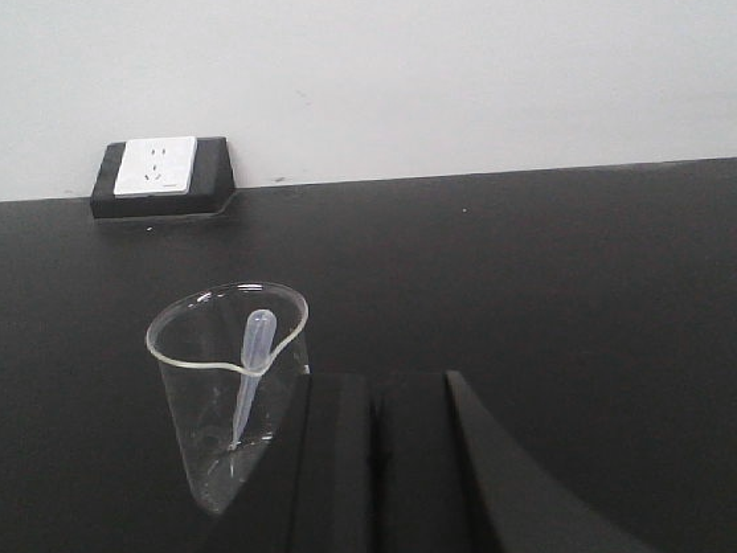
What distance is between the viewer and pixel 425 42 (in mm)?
748

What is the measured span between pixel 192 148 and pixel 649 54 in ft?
1.79

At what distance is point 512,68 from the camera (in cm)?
75.5

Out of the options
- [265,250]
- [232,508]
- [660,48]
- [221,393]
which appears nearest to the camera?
[232,508]

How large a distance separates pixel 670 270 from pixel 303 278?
30.4cm

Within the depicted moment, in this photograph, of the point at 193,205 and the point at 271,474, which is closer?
the point at 271,474

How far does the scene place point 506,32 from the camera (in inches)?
29.05

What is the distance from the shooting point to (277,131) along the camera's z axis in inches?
31.66

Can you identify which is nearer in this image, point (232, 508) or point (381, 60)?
point (232, 508)

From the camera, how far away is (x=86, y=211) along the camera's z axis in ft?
2.62

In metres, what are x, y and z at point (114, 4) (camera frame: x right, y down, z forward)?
(-0.290, -0.312, 0.745)

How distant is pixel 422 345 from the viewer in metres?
0.46

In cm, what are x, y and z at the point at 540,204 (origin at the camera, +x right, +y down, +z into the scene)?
(18.3, -7.7, 69.0)

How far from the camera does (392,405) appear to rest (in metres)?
0.10

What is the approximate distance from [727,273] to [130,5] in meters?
0.68

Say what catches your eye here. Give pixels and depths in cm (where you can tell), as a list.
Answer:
- socket [158, 175]: 76.8 cm
- transparent chemical [253, 364]
- clear glass beaker [225, 394]

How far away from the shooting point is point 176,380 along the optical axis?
30.1 cm

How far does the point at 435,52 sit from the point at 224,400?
56.9 cm
